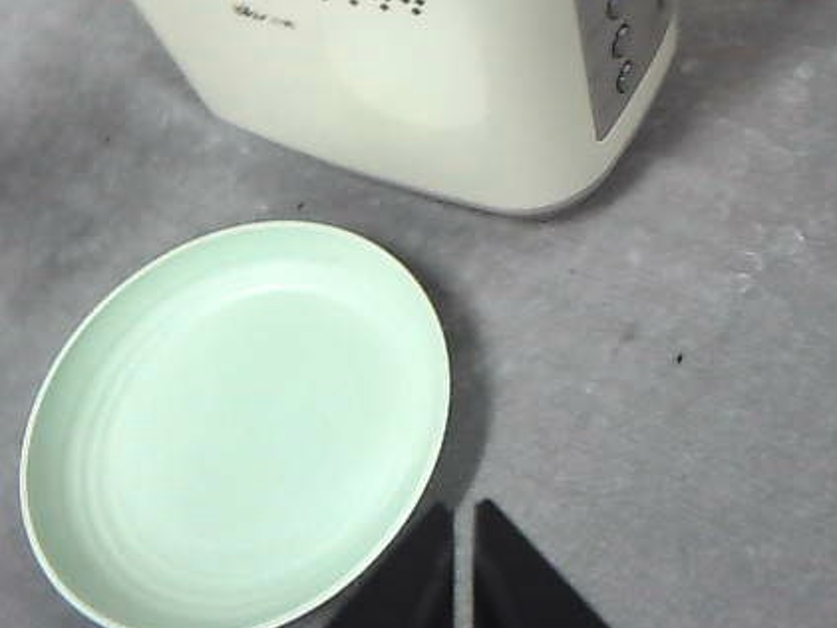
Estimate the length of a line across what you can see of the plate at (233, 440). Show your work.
Real span ~ 19.8 cm
Edge pixels: (68, 600), (401, 267)
Apparent span = sqrt((401 - 68)**2 + (600 - 267)**2) = 471 px
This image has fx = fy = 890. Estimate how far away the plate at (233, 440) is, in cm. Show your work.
Depth = focal length * real span / apparent span = 890 * 19.8 / 471 = 37.4 cm
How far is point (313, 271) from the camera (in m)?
0.437
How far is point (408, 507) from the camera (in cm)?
36.3
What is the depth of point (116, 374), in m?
0.438
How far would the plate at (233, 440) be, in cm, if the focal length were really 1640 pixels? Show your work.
Depth = focal length * real span / apparent span = 1640 * 19.8 / 471 = 68.9 cm
